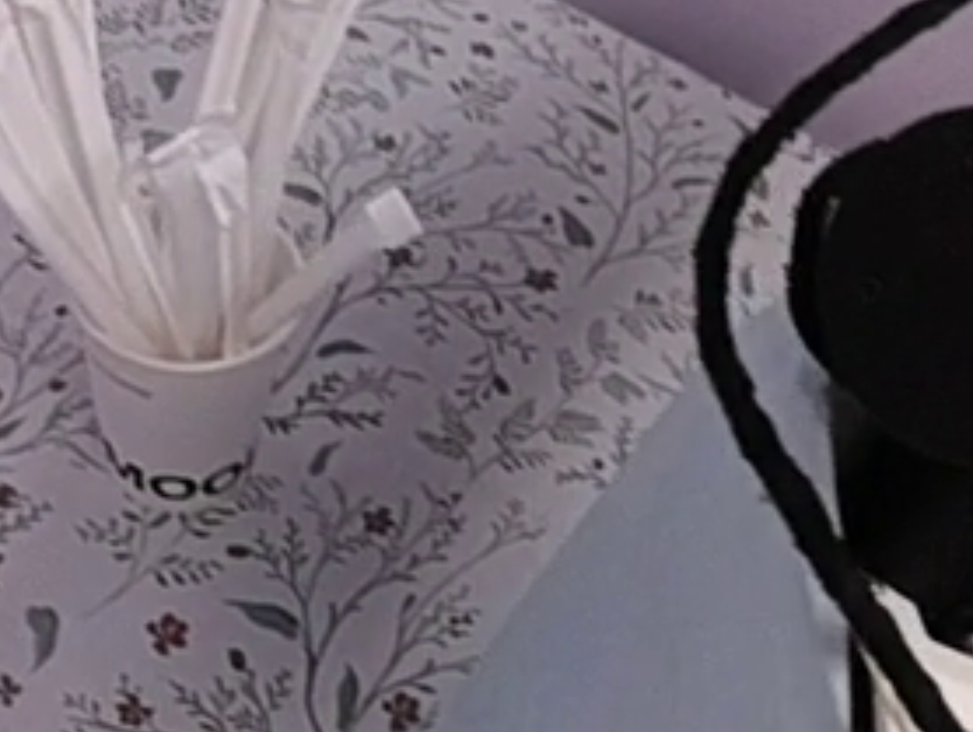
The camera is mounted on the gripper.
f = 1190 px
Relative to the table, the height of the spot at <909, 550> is 24 centimetres.
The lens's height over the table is 42 centimetres.
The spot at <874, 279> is 31 centimetres above the table.
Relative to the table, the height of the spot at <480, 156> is 0 centimetres.
